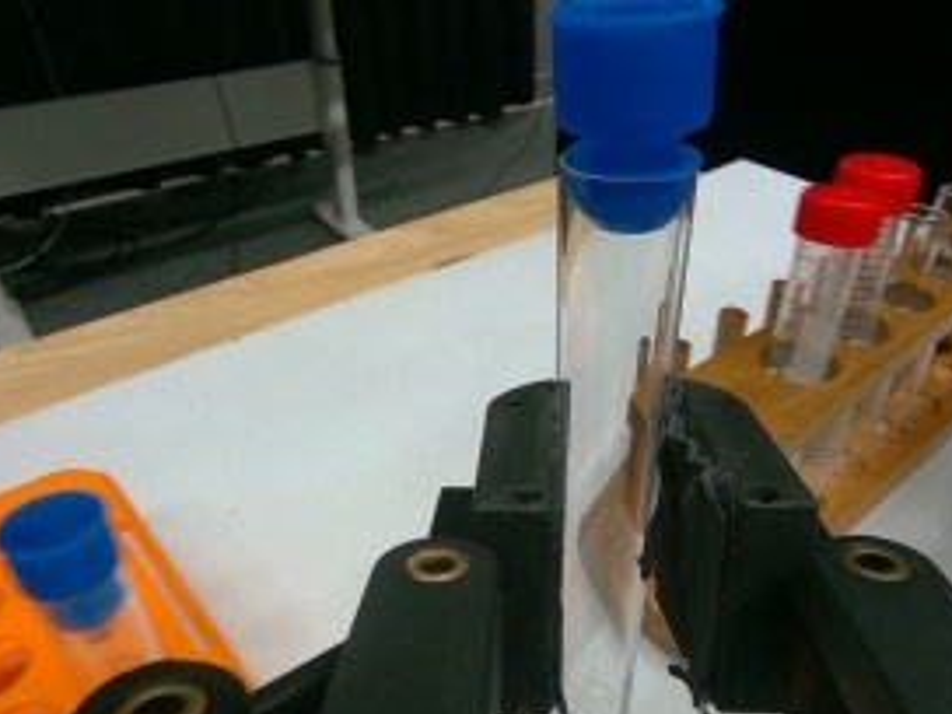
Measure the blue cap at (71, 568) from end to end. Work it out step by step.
Physical span ≈ 2.3 cm
Edge pixels: (36, 498), (99, 623)
Apparent span = √((99 - 36)² + (623 - 498)²) = 140 px
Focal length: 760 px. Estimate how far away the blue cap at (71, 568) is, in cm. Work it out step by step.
Depth = focal length · physical span / apparent span = 760 · 2.3 / 140 = 12.5 cm
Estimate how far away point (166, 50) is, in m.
1.696
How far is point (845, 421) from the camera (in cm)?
24.6
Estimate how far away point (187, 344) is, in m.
0.396
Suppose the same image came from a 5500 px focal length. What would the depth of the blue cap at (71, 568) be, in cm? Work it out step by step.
Depth = focal length · physical span / apparent span = 5500 · 2.3 / 140 = 90.4 cm
